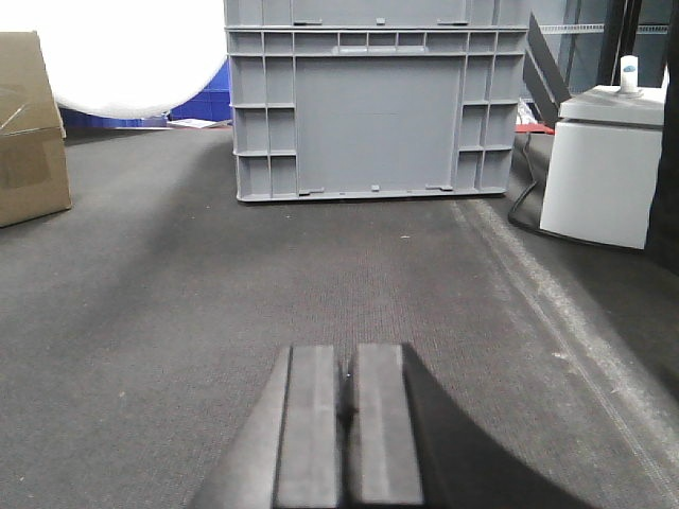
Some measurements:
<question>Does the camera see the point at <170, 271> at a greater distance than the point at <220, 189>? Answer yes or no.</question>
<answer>no</answer>
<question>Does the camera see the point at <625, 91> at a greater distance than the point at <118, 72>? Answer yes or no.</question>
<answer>no</answer>
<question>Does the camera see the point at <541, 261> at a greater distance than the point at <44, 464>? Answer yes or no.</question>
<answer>yes</answer>
